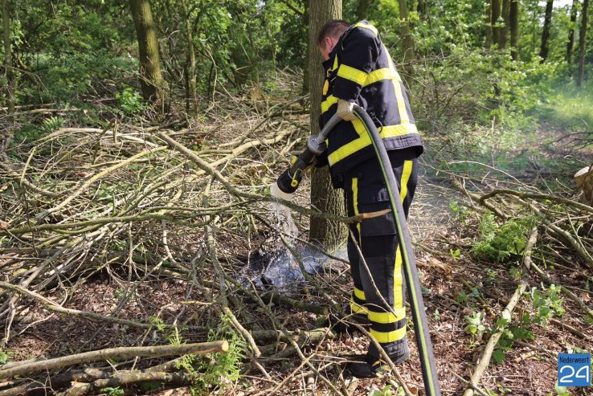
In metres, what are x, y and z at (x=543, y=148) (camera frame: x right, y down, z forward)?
(4.60, -0.93, 7.74)

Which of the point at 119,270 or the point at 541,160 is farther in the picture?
the point at 541,160

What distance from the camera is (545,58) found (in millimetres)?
18344

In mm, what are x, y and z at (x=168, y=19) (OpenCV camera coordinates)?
(-2438, -3392, 7903)

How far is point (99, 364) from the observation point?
2.38 metres

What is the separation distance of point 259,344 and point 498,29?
39.2 feet

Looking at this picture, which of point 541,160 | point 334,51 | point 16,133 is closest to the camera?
point 334,51

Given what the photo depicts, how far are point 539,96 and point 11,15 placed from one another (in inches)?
433

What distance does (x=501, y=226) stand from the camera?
3.56 meters

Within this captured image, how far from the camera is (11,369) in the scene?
2.03 meters

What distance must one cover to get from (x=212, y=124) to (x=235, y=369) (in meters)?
4.57

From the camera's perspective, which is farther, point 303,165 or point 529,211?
point 529,211

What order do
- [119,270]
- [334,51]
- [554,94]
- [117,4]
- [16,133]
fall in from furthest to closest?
[554,94] → [117,4] → [16,133] → [119,270] → [334,51]

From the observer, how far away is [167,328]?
2.59 metres

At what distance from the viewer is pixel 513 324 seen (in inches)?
102

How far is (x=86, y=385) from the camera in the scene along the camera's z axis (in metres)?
2.01

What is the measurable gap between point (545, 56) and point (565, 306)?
64.9 feet

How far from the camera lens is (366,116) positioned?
2147 millimetres

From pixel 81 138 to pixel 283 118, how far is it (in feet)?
8.72

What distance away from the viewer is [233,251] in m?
3.48

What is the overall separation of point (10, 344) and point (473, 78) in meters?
7.42

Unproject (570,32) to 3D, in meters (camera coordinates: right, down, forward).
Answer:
(12.71, -7.69, 19.35)

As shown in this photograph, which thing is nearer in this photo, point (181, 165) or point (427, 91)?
point (181, 165)
